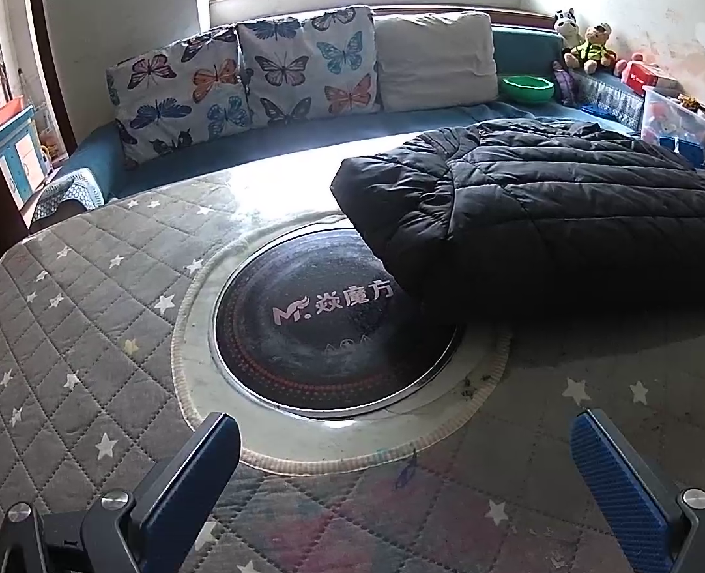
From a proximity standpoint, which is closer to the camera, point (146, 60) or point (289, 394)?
point (289, 394)

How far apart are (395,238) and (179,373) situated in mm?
245

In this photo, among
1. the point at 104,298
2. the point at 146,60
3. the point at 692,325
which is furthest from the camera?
the point at 146,60

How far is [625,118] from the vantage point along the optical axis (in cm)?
220.0

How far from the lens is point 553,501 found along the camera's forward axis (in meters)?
0.235

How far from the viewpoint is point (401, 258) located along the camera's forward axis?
1.123ft

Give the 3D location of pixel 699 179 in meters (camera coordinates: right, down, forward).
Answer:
(0.493, -0.163, 0.402)

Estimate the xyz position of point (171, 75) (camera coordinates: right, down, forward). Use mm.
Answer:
(-705, -782, 1252)

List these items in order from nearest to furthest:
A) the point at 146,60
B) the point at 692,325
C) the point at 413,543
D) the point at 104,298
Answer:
the point at 413,543 < the point at 692,325 < the point at 104,298 < the point at 146,60

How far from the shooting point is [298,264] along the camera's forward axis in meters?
0.473

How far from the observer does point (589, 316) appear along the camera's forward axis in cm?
36.2

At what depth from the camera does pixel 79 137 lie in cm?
149.2

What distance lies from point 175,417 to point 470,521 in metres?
0.261

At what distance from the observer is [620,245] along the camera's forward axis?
0.322 meters

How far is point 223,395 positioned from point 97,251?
0.387 meters

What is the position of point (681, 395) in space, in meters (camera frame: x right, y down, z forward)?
(0.306, 0.103, 0.274)

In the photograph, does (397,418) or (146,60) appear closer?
(397,418)

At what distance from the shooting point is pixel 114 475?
0.919 ft

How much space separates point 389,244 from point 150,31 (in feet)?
5.313

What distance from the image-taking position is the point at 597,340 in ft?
1.111

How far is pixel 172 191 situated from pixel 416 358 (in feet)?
1.816

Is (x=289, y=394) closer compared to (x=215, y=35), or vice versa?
(x=289, y=394)

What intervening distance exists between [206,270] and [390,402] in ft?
0.959
